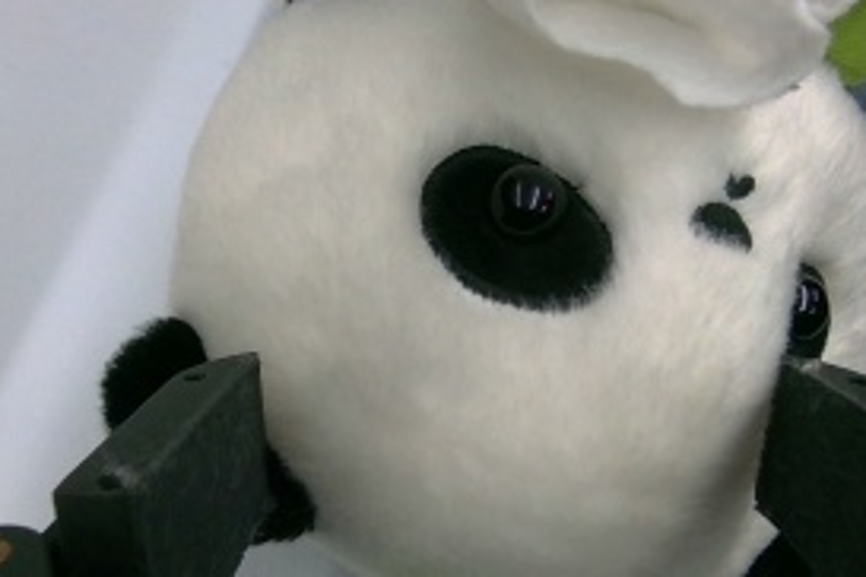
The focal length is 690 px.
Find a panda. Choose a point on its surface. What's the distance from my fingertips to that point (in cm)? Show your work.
Where the fingertips would meet: pixel (512, 394), depth ≈ 11.4 cm
Panda: pixel (528, 363), depth ≈ 10.9 cm
Forward = object depth − fingertip depth = 10.9 − 11.4 = -0.5 cm
Right of the fingertips ≈ 0.2 cm
Down from the fingertips ≈ -0.5 cm
Straight-line distance = √(forward² + right² + down²) = √((-0.5)² + 0.2² + (-0.5)²) = 0.7 cm
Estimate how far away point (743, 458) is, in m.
0.10
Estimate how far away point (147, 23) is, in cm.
23.1
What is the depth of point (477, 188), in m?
0.11
